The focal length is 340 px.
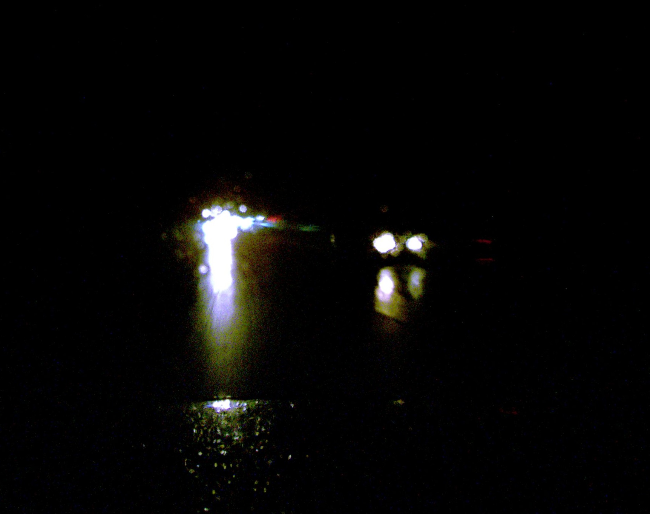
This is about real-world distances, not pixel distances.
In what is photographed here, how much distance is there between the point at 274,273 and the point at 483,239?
40.1 ft

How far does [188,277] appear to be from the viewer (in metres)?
9.84

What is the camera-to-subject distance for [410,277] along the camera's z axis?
34.5 feet

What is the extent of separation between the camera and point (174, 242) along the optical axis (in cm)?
2109

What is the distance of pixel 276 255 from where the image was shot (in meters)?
15.2

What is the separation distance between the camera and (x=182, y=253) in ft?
52.0

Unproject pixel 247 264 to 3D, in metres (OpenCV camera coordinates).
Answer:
(-2.86, 0.29, 12.66)

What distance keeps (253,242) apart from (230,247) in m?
4.03

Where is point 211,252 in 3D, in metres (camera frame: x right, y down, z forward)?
(-5.68, -0.18, 16.78)

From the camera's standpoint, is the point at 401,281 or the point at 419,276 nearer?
the point at 401,281

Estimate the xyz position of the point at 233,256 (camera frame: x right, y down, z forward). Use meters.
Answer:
(-3.98, 0.03, 14.70)

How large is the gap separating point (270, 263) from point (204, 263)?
2.72 meters

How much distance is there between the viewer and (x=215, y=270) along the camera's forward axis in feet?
36.6

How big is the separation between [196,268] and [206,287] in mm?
3528

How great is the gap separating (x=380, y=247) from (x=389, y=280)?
4558 mm

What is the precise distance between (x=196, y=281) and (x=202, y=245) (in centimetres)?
1190

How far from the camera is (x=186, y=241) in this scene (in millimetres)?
21489

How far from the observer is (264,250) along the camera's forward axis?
1795cm

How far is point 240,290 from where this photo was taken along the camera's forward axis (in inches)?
323
